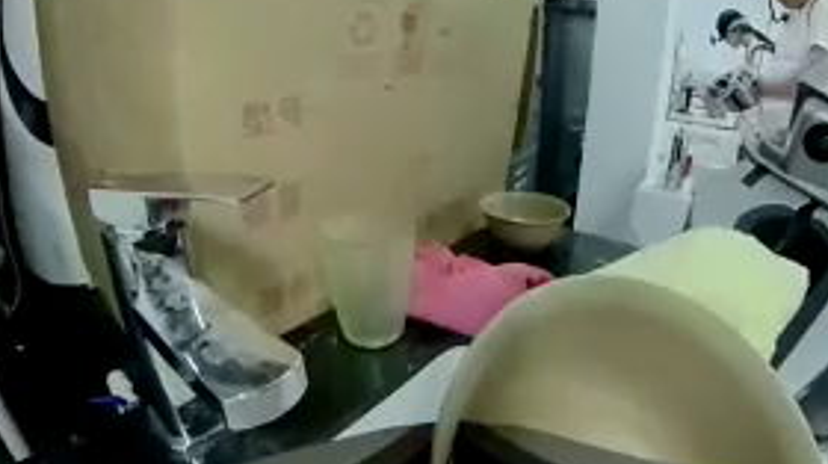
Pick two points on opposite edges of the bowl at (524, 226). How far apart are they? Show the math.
Real size ≈ 9.8 cm
Edge pixels: (489, 223), (566, 223)
Size in pixels = 566 − 489 = 77 px
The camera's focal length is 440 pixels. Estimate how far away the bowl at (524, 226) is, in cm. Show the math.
Depth = focal length × real size ÷ size in pixels = 440 × 9.8 ÷ 77 = 56.0 cm
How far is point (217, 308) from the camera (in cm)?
20.7
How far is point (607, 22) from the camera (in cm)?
141.0
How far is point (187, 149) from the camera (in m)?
0.280
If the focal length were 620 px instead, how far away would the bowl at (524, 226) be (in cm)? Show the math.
Depth = focal length × real size ÷ size in pixels = 620 × 9.8 ÷ 77 = 78.9 cm
